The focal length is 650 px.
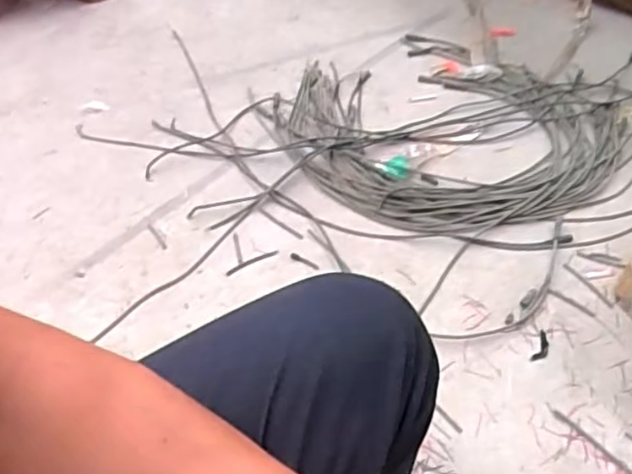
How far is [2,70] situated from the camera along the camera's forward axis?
1.135 metres

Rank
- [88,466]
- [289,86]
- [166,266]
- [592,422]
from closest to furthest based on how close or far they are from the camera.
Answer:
[88,466] → [592,422] → [166,266] → [289,86]

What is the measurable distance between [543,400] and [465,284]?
0.169m

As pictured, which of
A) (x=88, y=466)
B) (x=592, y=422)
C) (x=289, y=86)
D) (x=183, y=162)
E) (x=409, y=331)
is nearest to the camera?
(x=88, y=466)

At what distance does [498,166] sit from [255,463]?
724 millimetres

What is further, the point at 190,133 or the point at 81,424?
the point at 190,133

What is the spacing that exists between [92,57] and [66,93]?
0.100 m

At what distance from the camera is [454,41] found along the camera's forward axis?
112.8 centimetres

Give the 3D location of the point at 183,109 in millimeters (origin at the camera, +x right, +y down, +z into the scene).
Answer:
(-207, -201, 1037)

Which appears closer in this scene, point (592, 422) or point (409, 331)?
point (409, 331)

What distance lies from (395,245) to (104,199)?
1.347 ft

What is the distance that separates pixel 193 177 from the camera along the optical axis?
3.129ft

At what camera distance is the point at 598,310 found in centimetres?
78.2

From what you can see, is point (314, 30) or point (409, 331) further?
point (314, 30)

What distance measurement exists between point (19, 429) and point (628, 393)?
0.647 m

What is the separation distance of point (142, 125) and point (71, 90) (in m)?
0.159

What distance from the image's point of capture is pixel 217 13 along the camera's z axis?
1.188 meters

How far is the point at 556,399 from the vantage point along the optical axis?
0.709m

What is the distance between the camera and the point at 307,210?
35.27 inches

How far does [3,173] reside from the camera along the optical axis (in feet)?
3.170

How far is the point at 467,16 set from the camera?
47.19 inches

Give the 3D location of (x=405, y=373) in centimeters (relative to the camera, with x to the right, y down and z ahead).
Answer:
(5.2, 7.9, 37.9)

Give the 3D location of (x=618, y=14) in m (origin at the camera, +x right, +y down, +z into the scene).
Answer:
(0.556, -0.409, 1.159)
